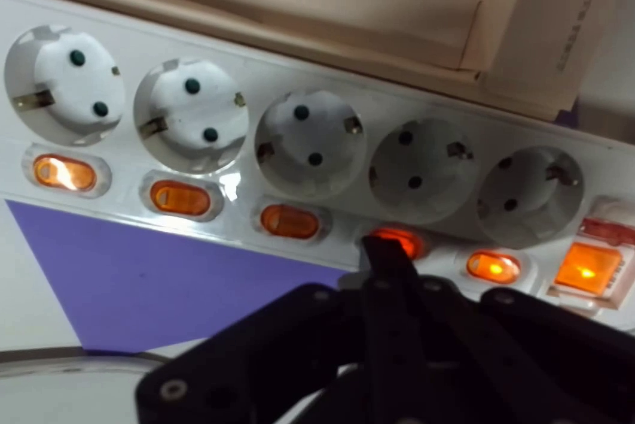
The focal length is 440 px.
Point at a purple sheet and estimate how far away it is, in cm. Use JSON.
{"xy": [170, 287], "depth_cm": 22.1}
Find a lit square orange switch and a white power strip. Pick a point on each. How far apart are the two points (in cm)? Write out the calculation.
Lit square orange switch: at (588, 268), depth ≈ 17.7 cm
White power strip: at (246, 194), depth ≈ 16.5 cm
Offset in the image plane ≈ 14.0 cm
Depth offset = 17.7 - 16.5 = 1.2 cm
Straight-line distance = sqrt(offset in the image plane^2 + depth offset^2) = sqrt(14.0^2 + 1.2^2) = 14.1 cm
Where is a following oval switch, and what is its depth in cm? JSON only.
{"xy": [405, 241], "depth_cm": 17.0}
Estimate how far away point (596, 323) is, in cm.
11.1
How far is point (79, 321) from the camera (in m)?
0.23
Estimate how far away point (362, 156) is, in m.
0.16
